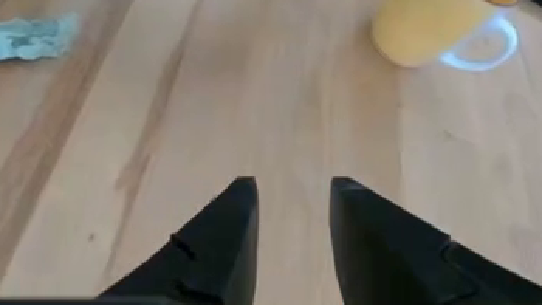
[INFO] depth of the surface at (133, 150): 295 millimetres
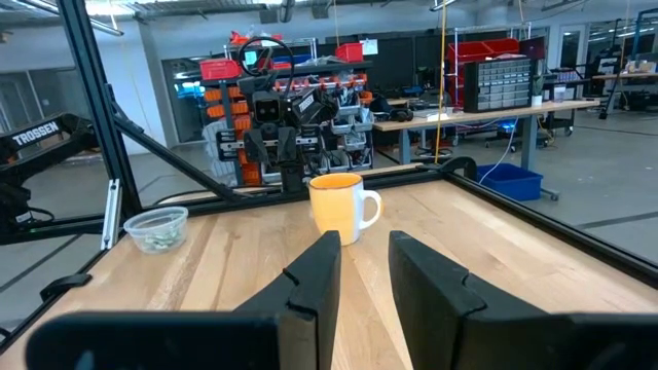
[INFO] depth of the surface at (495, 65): 2608 millimetres
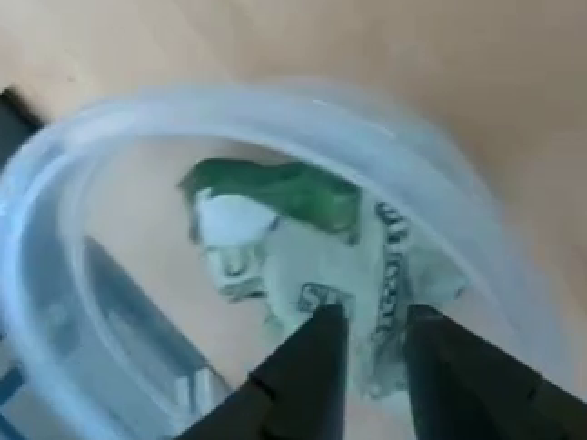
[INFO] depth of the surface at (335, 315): 100 millimetres
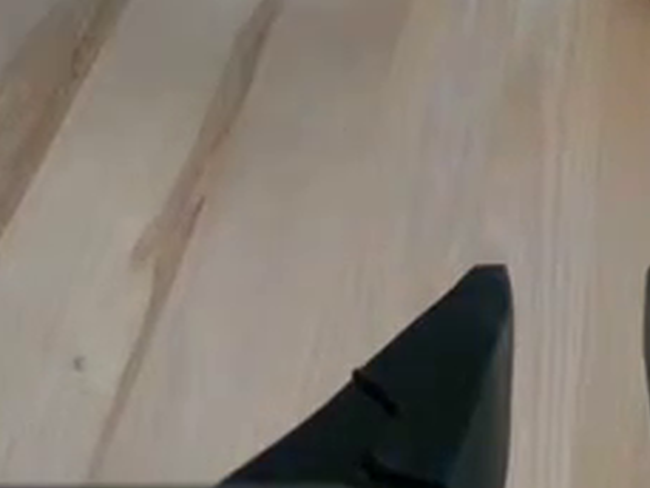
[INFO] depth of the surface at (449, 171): 335 millimetres
